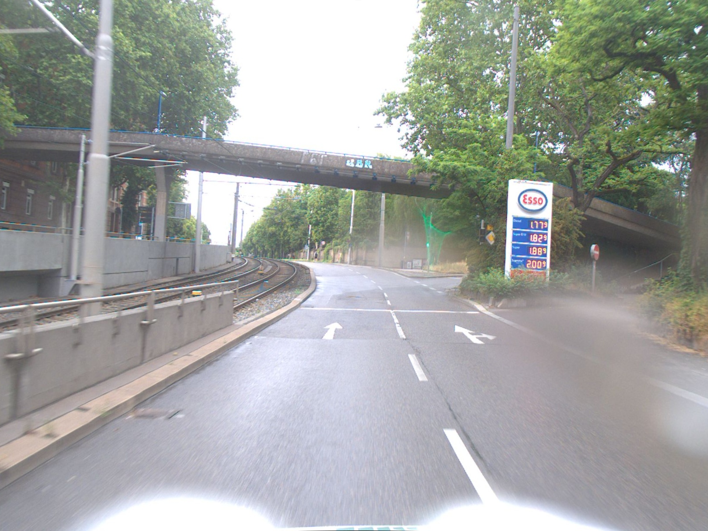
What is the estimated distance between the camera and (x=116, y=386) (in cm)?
792

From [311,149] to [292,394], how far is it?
30.1 metres

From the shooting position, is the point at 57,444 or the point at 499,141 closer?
the point at 57,444

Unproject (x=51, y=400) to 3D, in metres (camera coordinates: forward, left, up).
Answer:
(6.66, 2.81, -1.20)

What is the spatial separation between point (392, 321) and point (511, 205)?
1058cm

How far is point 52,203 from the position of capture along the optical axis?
6002cm

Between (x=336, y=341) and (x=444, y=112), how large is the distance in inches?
1047

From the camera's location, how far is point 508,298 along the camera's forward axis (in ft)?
86.2

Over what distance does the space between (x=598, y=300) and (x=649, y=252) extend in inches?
742

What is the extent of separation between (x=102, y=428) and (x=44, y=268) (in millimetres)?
20289

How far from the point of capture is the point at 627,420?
24.5 feet

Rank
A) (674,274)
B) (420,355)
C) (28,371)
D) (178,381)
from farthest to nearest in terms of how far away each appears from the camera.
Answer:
1. (674,274)
2. (420,355)
3. (178,381)
4. (28,371)

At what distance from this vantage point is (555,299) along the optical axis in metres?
27.7

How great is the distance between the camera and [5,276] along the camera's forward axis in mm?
23316

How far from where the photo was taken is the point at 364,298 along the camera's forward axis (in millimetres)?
31109

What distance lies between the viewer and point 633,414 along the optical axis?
7.83 m

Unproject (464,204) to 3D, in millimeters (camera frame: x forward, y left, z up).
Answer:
(32005, -4941, 2600)

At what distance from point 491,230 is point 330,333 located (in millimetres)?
15223

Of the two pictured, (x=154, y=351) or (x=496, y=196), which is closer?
(x=154, y=351)

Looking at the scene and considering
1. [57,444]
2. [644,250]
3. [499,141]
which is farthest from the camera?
[644,250]

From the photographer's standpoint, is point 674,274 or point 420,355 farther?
point 674,274

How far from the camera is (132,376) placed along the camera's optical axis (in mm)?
8531

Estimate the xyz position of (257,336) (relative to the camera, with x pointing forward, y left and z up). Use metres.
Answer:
(14.78, 1.99, -1.39)
